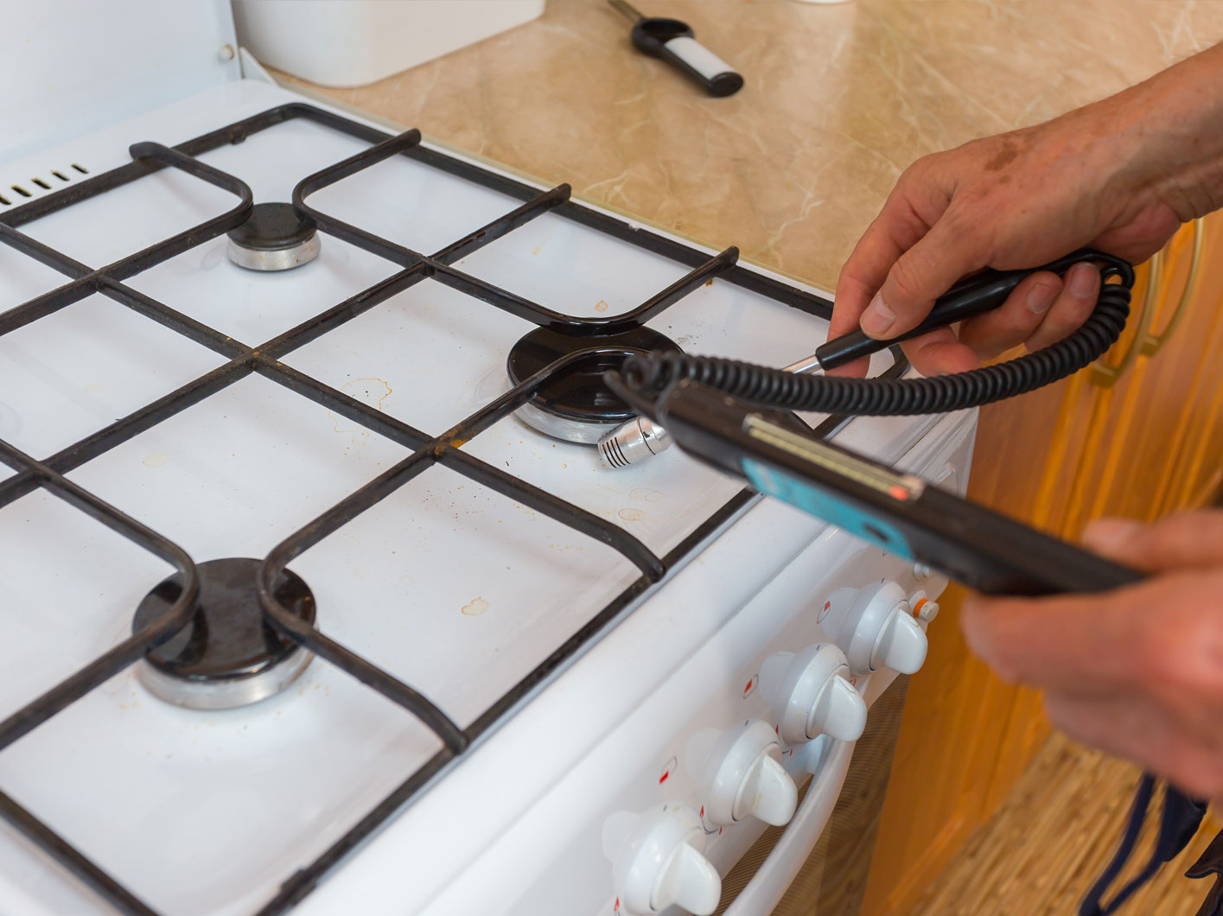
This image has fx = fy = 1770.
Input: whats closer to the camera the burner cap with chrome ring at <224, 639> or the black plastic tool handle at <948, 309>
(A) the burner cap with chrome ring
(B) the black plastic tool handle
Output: (A)
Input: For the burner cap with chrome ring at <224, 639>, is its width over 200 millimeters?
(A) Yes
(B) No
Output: (B)
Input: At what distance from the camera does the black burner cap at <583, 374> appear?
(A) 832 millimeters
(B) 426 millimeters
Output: (A)
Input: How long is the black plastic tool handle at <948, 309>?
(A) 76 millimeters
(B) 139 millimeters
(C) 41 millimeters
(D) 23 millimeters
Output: (B)
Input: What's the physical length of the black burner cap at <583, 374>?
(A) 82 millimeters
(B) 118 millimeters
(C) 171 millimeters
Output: (A)
